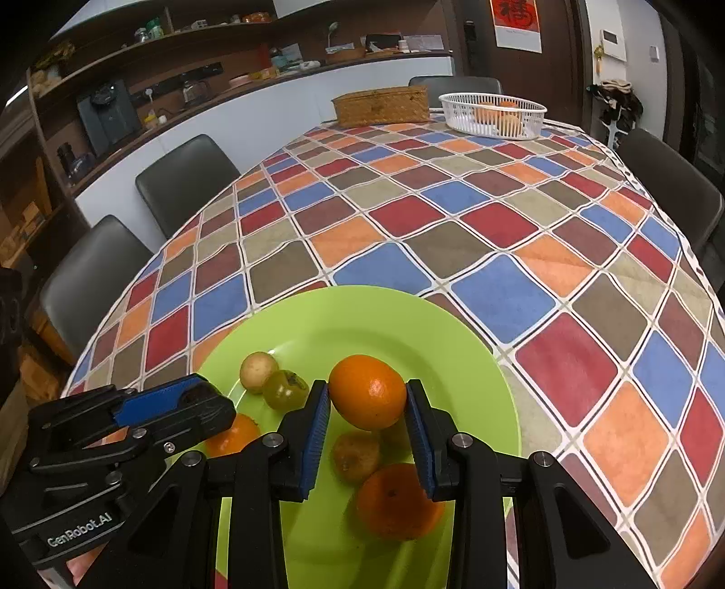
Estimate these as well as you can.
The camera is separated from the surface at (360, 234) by 28.9 centimeters.
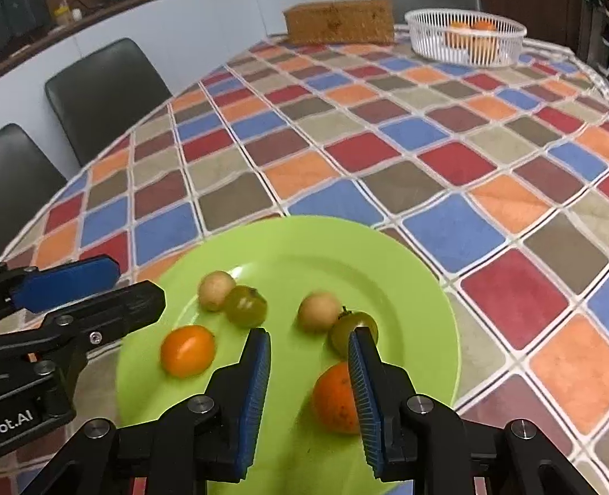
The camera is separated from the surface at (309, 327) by 21.9 centimeters.
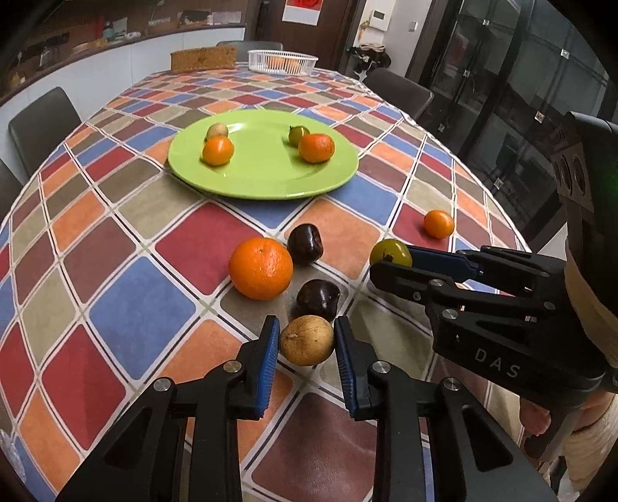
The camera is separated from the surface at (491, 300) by 8.0 centimeters.
